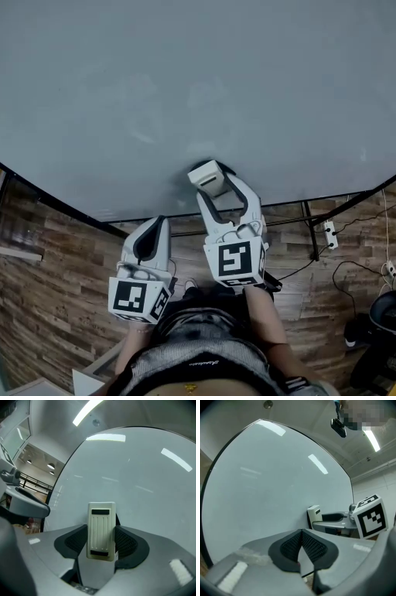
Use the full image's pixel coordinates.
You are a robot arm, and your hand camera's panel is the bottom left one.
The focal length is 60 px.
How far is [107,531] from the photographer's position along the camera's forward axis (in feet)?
0.29

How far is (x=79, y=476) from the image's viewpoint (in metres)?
0.23

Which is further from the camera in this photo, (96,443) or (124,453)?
(96,443)

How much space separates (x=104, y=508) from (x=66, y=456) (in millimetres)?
2998

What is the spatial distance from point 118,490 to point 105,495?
3.5 cm

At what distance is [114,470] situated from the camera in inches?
6.13

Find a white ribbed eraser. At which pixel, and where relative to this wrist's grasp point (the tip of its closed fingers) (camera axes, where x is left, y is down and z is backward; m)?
(102, 529), offset (-0.008, 0.003, 0.015)

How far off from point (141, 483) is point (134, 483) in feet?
0.05

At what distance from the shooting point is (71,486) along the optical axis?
0.24m

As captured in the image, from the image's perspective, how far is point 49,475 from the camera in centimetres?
548.4

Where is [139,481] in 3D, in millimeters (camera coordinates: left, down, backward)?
(-97, -38, -115)

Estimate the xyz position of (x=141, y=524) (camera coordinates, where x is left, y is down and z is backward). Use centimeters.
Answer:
(-8.6, 5.3, -9.2)

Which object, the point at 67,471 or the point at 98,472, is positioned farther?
the point at 67,471

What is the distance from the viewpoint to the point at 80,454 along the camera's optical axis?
0.31m

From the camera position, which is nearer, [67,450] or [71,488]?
[71,488]

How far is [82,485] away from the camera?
202 millimetres

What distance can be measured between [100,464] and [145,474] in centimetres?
14.6

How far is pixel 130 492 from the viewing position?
11.9 cm
